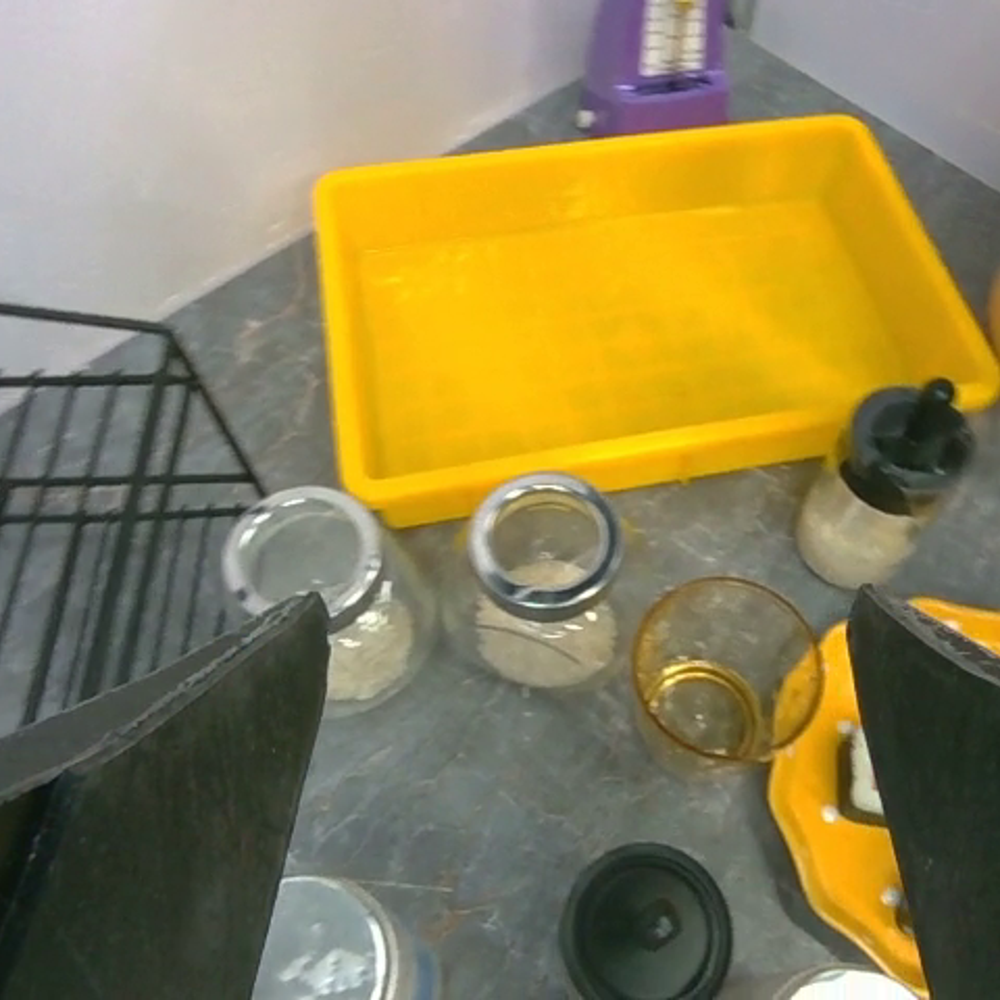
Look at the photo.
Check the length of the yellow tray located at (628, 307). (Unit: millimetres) Around 372 millimetres
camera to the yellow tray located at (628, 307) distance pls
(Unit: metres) Around 0.601 metres
